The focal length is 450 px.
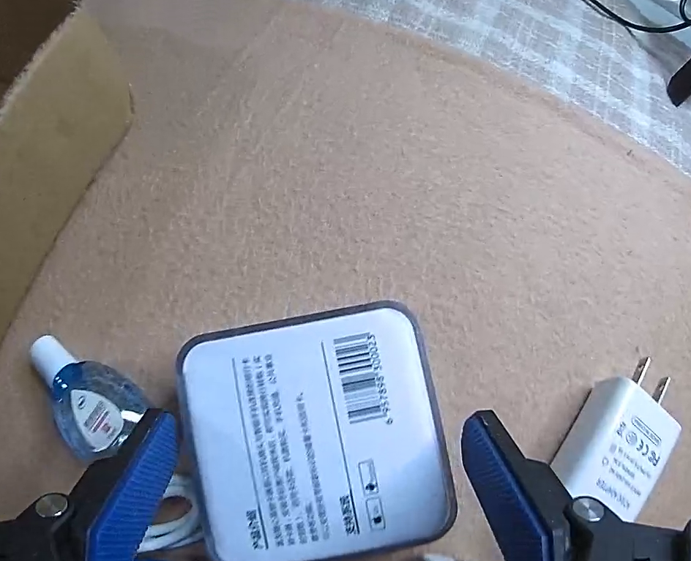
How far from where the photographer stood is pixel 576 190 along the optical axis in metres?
0.17

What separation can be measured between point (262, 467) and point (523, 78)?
193mm

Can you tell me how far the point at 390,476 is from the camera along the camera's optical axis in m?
0.11

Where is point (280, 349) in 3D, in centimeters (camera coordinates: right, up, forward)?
(-1.7, -1.9, 12.0)

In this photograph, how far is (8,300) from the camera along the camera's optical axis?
131 millimetres

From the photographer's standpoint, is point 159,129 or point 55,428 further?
point 159,129

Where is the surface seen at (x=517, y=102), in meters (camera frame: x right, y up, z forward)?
(0.077, 0.079, 0.180)

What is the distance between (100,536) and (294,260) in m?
0.11

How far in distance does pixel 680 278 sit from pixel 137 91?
25.5 cm

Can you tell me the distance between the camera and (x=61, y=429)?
4.75 inches

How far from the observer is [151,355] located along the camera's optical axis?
0.14 metres

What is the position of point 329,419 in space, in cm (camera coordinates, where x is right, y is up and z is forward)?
(-0.4, -3.6, 11.5)

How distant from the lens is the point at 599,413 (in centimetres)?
12.5

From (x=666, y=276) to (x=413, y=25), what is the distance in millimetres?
166

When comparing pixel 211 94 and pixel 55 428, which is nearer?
pixel 55 428

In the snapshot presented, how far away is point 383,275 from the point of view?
6.03 inches

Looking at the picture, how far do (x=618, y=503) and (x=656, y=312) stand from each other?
0.270 feet

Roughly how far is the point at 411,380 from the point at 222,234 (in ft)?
0.27

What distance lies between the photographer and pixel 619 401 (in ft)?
0.40

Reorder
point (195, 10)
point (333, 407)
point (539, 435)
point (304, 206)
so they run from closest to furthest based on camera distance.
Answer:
point (333, 407), point (539, 435), point (304, 206), point (195, 10)

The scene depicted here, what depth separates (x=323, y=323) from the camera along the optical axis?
12.2 centimetres

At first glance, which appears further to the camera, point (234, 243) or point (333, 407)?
point (234, 243)

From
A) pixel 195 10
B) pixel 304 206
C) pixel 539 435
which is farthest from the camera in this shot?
pixel 195 10
